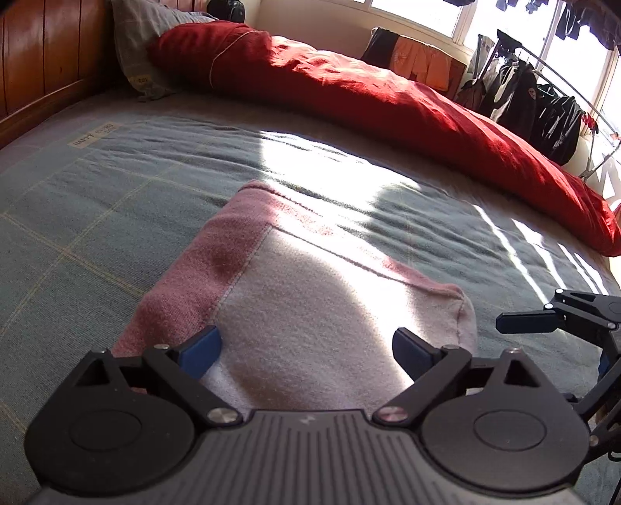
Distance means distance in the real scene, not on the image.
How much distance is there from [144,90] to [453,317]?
0.78m

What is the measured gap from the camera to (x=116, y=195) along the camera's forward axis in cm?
26.8

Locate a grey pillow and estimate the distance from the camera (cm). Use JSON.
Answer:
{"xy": [144, 43], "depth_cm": 51.0}

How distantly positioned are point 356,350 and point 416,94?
2.447 feet

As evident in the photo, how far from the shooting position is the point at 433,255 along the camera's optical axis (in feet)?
1.11

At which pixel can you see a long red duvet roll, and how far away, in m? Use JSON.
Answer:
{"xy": [388, 101], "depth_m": 0.561}

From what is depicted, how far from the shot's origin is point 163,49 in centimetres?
52.9

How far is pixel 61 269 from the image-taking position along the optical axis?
7.22 inches

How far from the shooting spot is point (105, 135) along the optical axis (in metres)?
0.37

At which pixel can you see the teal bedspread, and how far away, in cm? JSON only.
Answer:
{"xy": [97, 202], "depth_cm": 25.3}

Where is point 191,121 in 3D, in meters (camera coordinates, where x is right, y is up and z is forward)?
(-0.218, 0.264, 0.464)

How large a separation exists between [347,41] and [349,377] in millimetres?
2365

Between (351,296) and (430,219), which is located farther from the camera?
(430,219)

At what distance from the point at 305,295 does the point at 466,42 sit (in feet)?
8.51

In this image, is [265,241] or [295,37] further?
[295,37]

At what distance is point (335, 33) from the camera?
1692 mm

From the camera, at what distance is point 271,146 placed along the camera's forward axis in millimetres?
442

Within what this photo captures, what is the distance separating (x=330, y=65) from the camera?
2.010 feet

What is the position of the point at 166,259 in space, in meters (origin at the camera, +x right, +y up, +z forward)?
(-0.119, 0.003, 0.225)

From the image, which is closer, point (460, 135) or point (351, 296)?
point (351, 296)
